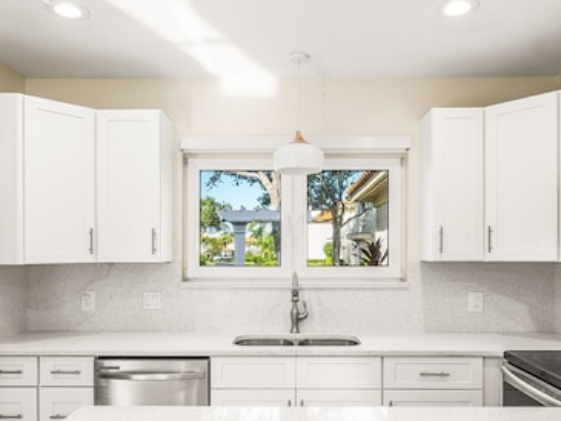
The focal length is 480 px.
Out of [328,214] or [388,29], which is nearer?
[388,29]

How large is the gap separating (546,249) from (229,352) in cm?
169

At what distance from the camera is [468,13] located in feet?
7.52

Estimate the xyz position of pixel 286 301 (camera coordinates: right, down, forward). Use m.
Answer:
(0.04, 0.58, 2.97)

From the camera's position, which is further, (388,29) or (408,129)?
(408,129)

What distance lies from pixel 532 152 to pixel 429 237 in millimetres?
685

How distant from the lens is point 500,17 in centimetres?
234

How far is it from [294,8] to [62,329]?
7.48 ft

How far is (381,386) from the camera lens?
236 cm

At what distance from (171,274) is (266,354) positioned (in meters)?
0.94

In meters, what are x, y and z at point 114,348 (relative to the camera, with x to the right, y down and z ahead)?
(-0.85, 0.71, 2.41)

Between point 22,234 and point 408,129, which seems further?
point 408,129

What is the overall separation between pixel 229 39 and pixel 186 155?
85cm

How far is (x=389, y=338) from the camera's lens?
2698mm

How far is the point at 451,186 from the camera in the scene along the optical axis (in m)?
2.73

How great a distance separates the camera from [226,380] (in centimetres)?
236

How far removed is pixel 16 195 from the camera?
2.48 meters

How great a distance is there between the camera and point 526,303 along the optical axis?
294 cm

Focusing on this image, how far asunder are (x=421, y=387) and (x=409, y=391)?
6 centimetres

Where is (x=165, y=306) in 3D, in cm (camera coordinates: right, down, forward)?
(-72, 61, 298)

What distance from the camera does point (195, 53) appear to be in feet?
8.94
